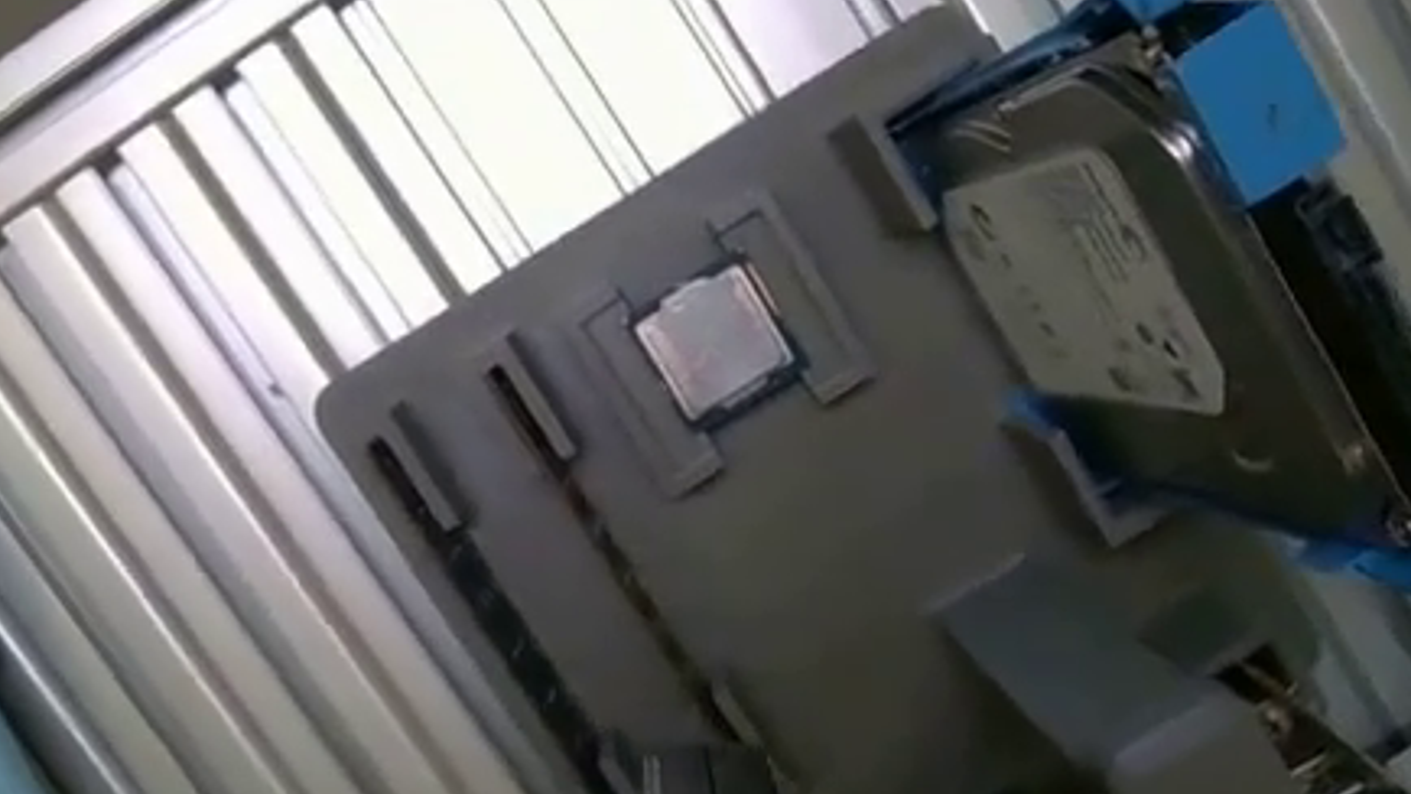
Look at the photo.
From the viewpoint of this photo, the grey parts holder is 35.8 centimetres away.
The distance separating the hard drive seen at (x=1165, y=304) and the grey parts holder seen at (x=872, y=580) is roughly 13.9 centimetres.
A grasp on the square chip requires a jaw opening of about 3.4 centimetres.
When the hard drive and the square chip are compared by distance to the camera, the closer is the hard drive.
